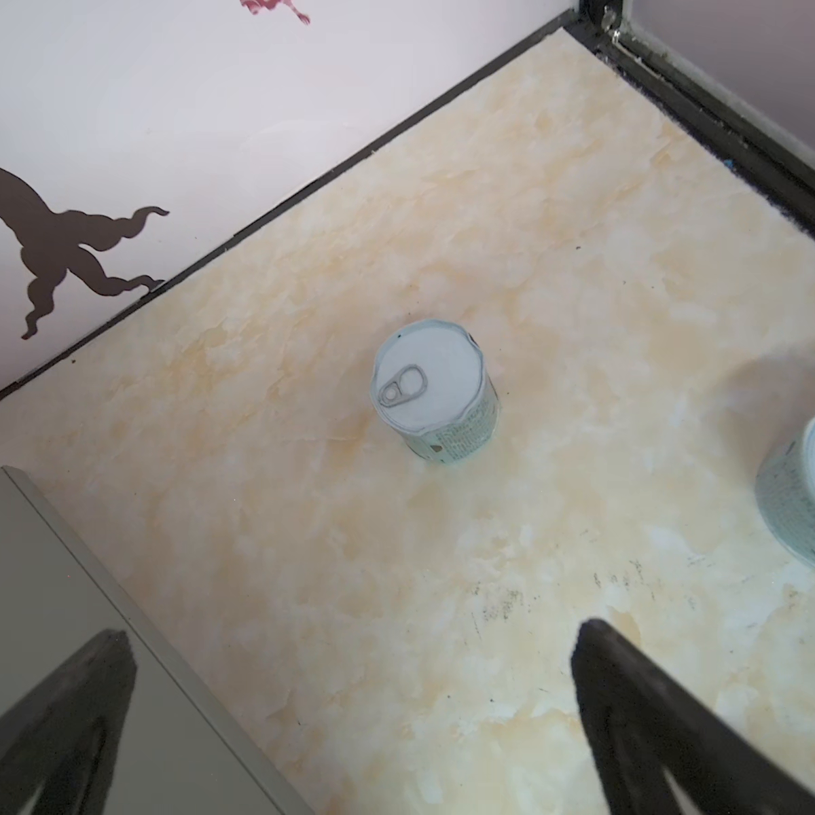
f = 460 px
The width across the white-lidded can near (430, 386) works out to 6.9 centimeters.
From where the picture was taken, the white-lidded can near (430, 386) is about 28.2 centimeters away.
